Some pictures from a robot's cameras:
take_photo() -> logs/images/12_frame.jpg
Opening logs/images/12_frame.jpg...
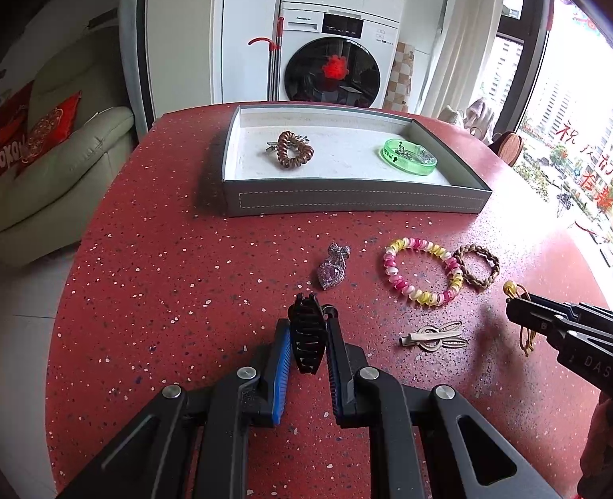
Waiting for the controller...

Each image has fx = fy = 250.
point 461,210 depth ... 24 cm.
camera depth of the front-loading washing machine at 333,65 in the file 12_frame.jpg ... 97 cm.
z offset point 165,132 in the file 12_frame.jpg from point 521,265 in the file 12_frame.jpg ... 13 cm.
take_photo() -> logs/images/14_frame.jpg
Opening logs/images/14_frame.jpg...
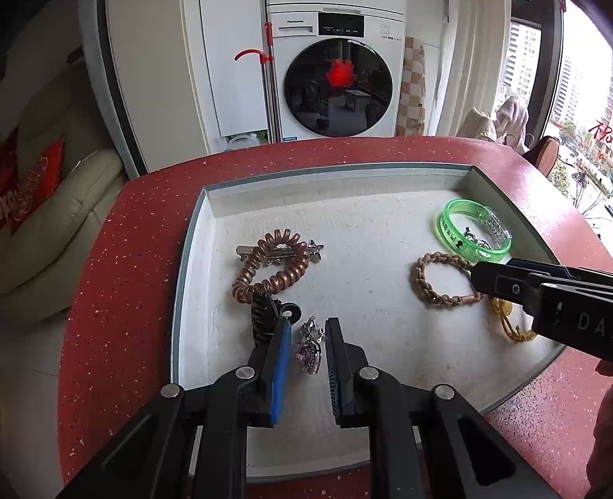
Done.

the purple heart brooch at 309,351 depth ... 12 cm.
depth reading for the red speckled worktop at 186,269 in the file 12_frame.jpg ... 16 cm.
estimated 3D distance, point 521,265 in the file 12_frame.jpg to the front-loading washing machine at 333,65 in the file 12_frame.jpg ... 121 cm.
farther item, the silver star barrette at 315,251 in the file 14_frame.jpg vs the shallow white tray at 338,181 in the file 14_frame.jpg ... The shallow white tray.
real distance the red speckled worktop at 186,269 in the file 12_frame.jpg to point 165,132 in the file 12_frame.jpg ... 31 cm.
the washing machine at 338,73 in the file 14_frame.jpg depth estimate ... 86 cm.
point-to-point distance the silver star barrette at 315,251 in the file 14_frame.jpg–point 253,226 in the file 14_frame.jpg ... 7 cm.
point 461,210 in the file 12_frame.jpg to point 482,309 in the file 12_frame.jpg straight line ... 13 cm.
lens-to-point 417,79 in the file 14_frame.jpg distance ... 94 cm.
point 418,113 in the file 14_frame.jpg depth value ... 107 cm.
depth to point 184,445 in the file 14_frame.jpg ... 5 cm.
